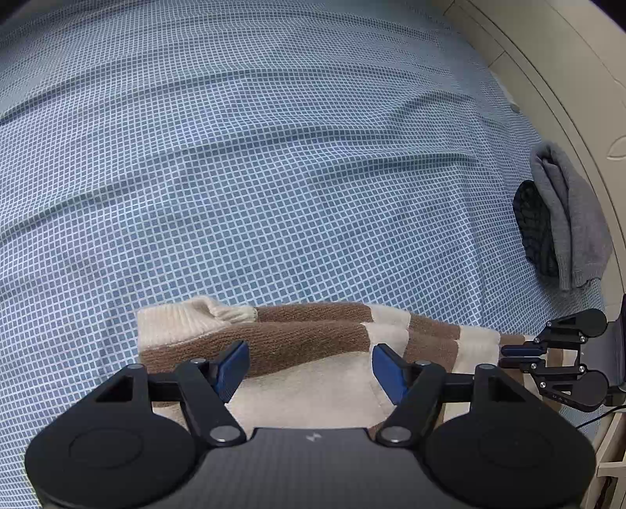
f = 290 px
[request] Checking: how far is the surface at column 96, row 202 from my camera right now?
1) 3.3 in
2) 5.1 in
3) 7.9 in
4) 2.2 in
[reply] 3) 7.9 in
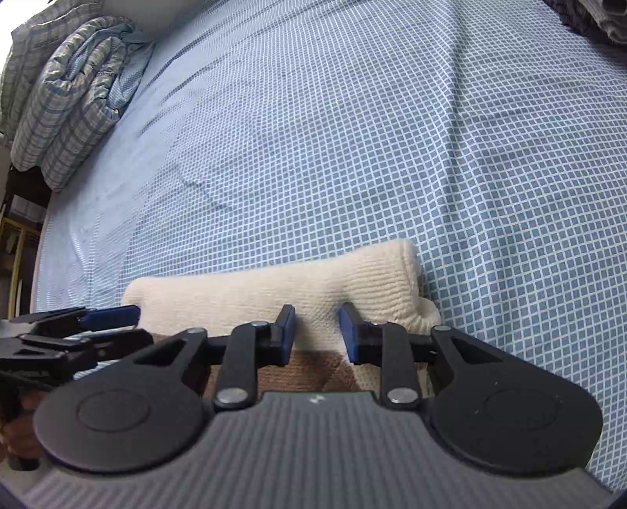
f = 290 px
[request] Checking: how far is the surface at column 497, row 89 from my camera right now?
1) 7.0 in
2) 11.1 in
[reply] 1) 7.0 in
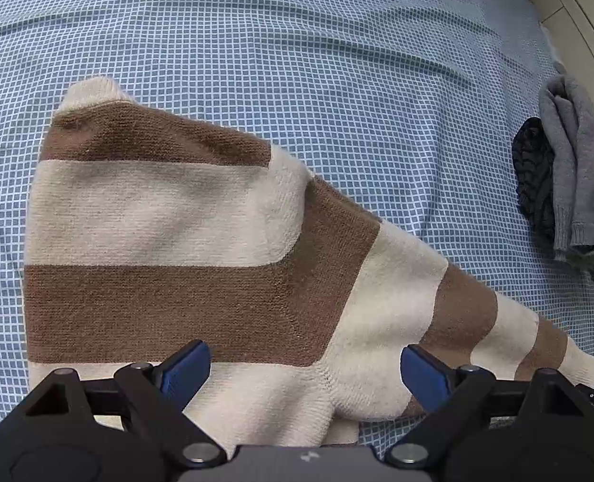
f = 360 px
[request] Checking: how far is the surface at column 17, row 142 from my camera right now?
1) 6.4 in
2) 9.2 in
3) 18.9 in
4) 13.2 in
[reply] 2) 9.2 in
